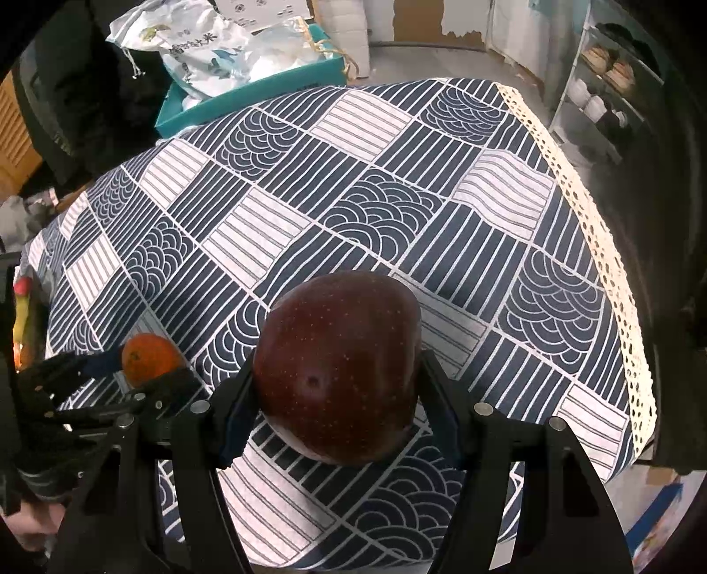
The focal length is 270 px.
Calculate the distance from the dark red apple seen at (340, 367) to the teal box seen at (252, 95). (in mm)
462mm

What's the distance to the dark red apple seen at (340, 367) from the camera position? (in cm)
8cm

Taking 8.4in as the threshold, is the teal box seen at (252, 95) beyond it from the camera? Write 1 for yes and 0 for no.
1

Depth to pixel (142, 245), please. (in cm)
22cm

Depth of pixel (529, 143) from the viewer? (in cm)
18cm

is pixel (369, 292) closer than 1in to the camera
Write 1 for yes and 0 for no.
0

